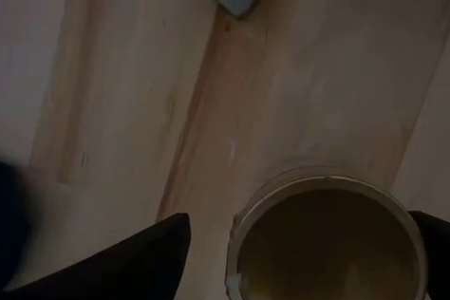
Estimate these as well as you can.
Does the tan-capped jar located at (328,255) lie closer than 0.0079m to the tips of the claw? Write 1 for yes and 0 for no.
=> 0
